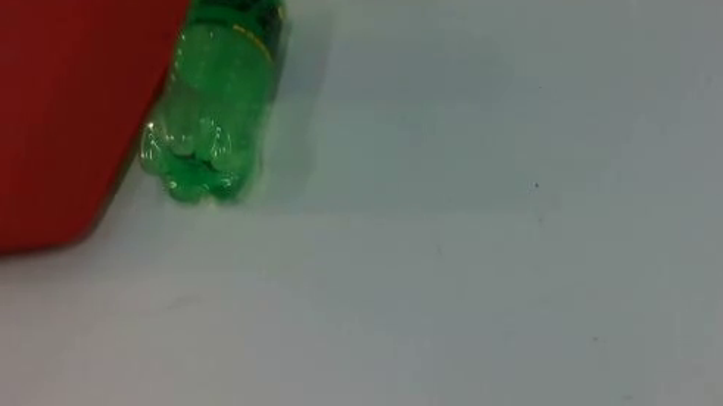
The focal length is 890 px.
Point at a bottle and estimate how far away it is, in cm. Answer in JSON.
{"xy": [214, 87], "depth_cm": 52.5}
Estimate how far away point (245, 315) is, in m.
0.48
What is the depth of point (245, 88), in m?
0.54
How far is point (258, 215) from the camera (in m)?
0.53
